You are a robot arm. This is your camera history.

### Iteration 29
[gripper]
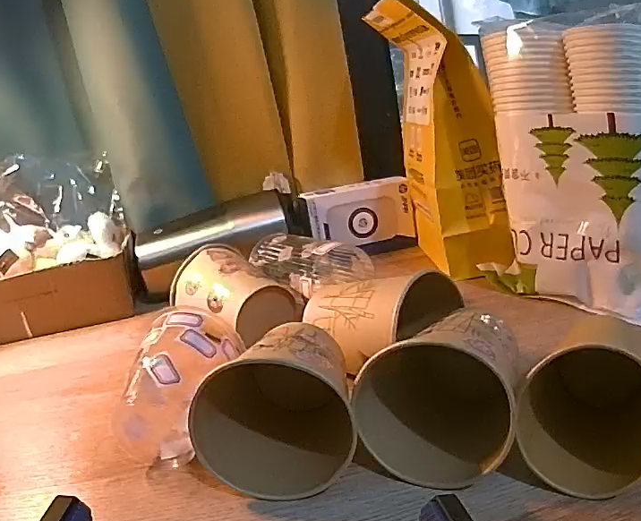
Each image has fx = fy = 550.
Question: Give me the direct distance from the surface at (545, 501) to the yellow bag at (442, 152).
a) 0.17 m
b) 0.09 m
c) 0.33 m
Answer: c

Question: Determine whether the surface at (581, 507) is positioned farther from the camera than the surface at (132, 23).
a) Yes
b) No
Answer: b

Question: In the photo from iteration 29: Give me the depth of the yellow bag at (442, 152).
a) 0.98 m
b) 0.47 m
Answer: b


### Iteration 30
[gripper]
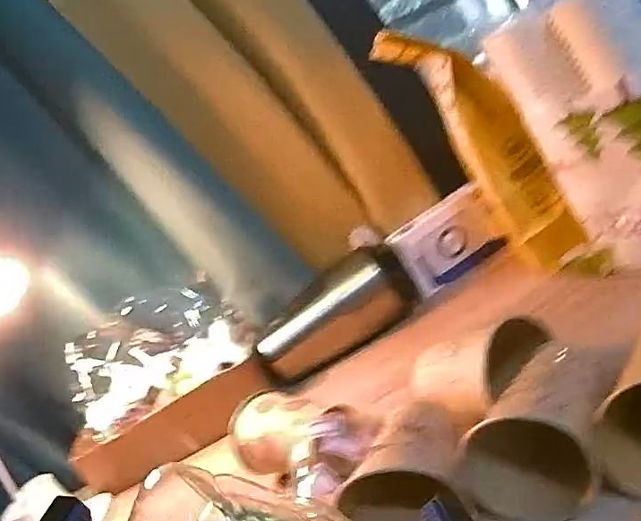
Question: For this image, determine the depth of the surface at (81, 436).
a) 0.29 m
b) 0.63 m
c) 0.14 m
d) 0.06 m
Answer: b

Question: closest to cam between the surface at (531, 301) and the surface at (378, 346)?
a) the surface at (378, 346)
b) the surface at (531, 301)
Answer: b

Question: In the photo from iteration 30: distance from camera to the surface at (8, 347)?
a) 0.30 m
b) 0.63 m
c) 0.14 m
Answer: b

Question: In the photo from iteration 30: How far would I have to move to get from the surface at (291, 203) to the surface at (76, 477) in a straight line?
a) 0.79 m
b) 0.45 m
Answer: b

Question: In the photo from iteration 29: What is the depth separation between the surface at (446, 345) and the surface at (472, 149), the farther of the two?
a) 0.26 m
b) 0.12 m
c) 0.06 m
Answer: a

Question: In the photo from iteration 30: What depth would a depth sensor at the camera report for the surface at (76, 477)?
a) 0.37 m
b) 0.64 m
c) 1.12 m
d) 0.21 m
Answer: b

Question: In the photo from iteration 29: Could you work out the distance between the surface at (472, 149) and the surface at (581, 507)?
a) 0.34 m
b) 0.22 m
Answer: a

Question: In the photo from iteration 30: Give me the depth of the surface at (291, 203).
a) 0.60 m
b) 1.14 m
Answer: a

